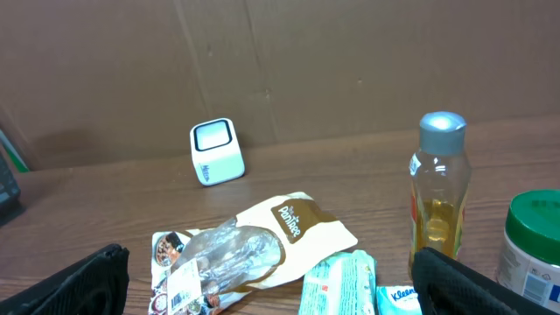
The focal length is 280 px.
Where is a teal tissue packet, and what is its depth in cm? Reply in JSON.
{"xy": [339, 281], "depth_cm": 26.4}
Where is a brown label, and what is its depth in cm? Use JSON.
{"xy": [298, 214], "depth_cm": 34.8}
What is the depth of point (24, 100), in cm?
75.9
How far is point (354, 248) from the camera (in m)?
0.330
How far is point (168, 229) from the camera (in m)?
0.442
